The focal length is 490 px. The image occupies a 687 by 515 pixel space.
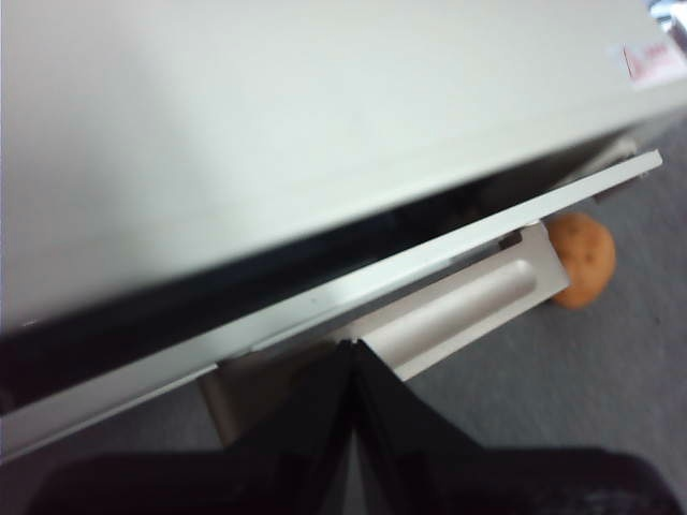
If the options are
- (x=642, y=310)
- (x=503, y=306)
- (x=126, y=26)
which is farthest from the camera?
(x=642, y=310)

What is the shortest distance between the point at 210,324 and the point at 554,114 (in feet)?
0.453

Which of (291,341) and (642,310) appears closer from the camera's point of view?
(291,341)

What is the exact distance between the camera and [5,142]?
106 millimetres

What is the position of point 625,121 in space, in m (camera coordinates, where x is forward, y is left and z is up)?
(0.192, -0.107, 0.053)

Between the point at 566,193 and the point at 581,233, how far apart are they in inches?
9.54

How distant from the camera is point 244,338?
117mm

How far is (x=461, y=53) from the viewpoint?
0.560 ft

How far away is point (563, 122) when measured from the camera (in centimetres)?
17.5

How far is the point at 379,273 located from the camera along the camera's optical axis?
133 millimetres

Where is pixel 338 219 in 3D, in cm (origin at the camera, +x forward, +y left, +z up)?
(12.9, 0.3, 1.0)

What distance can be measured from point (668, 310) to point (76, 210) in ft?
1.668

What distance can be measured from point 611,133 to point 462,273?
0.093m

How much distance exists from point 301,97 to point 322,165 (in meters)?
0.023

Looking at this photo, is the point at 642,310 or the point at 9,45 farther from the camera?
the point at 642,310

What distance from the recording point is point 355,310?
5.42 inches

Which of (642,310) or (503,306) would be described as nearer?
(503,306)

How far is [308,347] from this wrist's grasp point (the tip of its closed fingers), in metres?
0.016

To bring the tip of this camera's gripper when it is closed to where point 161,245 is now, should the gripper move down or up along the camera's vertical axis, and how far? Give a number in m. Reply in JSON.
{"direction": "up", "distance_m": 0.033}

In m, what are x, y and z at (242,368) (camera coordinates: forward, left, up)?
(0.124, 0.028, -0.028)

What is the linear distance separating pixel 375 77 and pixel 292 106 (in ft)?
0.103

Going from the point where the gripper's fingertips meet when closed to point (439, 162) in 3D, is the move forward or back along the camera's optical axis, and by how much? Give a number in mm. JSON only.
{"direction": "forward", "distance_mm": 24}

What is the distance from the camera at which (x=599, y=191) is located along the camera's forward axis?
17.6cm

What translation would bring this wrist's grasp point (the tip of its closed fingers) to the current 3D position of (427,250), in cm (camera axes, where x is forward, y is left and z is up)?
(1.7, -2.1, 3.2)

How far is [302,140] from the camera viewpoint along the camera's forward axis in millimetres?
133

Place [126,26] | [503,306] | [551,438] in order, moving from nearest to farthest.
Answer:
1. [126,26]
2. [503,306]
3. [551,438]

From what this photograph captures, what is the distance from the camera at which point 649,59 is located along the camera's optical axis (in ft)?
0.701
